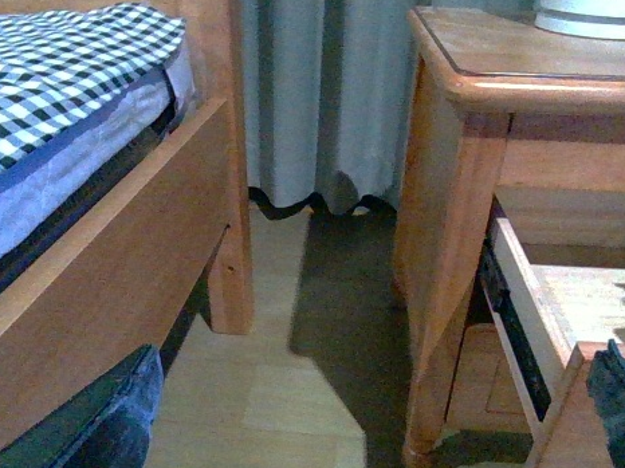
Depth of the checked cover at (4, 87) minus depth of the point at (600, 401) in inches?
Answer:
9.5 inches.
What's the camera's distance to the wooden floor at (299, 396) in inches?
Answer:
29.0 inches.
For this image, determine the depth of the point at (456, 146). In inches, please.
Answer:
16.5 inches.
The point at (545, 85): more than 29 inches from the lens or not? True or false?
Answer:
False.
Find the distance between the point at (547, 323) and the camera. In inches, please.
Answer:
12.3 inches.
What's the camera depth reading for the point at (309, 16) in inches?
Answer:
37.7 inches.
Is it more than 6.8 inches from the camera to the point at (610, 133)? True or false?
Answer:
True.
